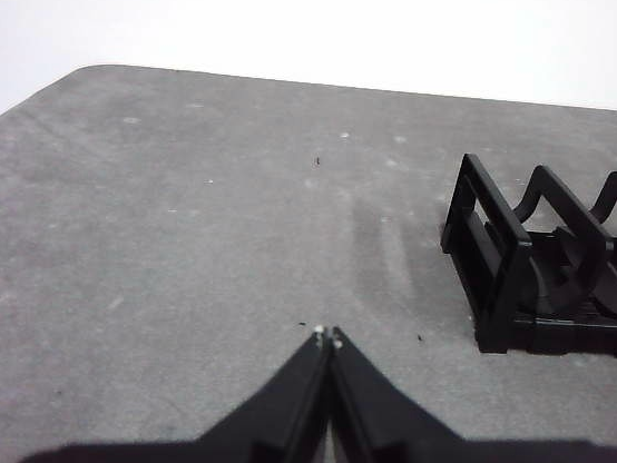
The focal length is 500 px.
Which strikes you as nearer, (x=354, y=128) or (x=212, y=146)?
(x=212, y=146)

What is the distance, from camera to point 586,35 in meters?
0.698

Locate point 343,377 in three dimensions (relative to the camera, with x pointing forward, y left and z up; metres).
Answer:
(0.100, -0.007, -0.029)

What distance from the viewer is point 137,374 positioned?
10.57 inches

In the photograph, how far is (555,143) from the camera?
0.612 meters

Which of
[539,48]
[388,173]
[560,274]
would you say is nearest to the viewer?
[560,274]

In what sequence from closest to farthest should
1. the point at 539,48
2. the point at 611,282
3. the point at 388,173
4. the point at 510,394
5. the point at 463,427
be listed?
the point at 463,427, the point at 510,394, the point at 611,282, the point at 388,173, the point at 539,48

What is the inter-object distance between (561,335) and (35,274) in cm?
33.0

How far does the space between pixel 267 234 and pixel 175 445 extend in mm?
335

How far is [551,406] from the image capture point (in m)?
0.268

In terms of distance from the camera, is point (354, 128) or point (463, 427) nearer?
point (463, 427)

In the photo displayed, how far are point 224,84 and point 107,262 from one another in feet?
1.403

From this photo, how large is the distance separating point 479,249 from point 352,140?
0.273m

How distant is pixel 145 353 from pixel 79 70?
561mm

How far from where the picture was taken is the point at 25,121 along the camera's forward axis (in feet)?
1.779

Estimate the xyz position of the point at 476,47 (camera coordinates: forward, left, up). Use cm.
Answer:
(71.6, -23.7, 26.1)

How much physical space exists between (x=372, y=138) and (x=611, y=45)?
404 millimetres

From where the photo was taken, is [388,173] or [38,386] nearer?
[38,386]

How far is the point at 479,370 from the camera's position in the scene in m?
0.287

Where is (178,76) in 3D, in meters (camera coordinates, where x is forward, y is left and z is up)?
(0.720, 0.180, 0.217)

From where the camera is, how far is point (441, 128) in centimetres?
62.3

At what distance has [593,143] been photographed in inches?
24.47

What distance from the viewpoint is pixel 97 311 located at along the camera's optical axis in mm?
307
